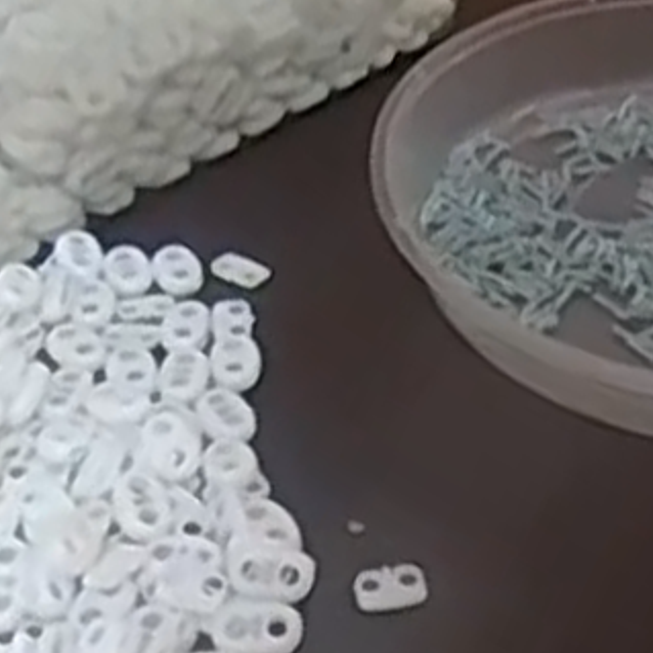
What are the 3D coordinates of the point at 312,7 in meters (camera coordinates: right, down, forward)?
(-0.005, -0.116, 0.543)

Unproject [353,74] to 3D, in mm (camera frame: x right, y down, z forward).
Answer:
(11, -99, 585)

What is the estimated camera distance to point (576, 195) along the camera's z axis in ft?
1.721

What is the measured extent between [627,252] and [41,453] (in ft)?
0.665

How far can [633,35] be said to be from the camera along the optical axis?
0.575m

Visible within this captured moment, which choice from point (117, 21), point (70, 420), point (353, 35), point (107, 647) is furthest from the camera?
point (353, 35)

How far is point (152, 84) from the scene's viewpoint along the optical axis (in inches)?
19.83

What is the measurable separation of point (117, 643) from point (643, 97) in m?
0.307

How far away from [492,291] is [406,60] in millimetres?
156

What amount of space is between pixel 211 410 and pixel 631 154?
0.196 m

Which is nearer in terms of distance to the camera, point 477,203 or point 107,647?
point 107,647

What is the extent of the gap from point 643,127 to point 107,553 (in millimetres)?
266

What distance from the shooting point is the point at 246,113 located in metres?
0.549

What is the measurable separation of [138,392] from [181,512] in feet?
0.162

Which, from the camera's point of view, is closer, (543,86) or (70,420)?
(70,420)

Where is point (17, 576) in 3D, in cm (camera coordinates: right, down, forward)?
(-8.0, 6.5, 39.7)

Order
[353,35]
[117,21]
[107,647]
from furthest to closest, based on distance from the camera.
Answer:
[353,35] → [117,21] → [107,647]

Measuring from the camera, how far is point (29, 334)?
1.546 feet

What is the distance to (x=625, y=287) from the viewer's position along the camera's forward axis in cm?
48.5

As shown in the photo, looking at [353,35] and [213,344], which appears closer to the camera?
[213,344]

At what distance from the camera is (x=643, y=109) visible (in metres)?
0.562

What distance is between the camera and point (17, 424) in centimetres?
44.2

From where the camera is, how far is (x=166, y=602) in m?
0.392
